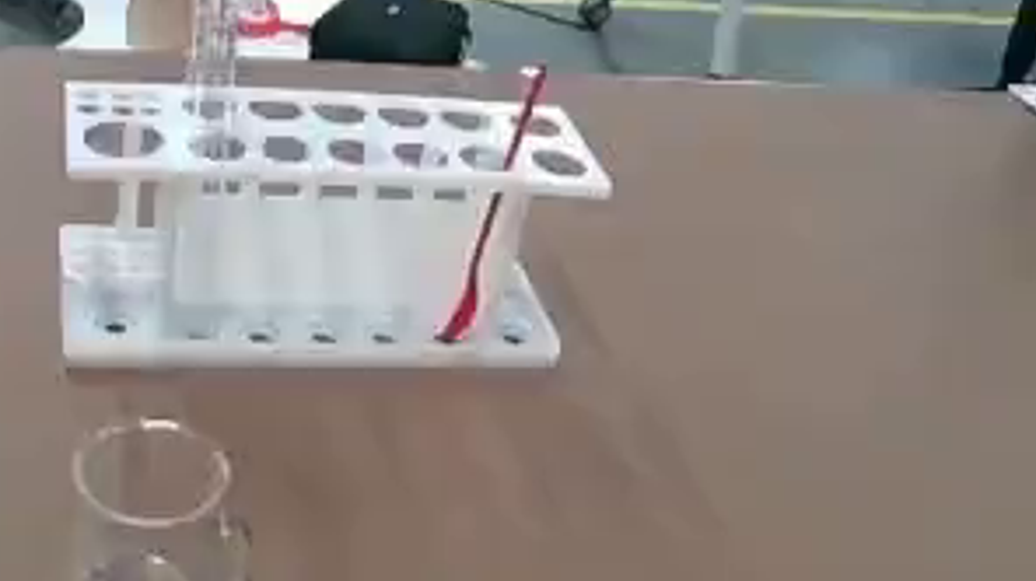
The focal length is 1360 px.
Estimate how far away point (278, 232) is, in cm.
56.7
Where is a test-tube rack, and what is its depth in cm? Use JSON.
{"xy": [288, 229], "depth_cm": 56.5}
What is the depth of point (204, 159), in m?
0.53
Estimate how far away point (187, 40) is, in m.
2.29
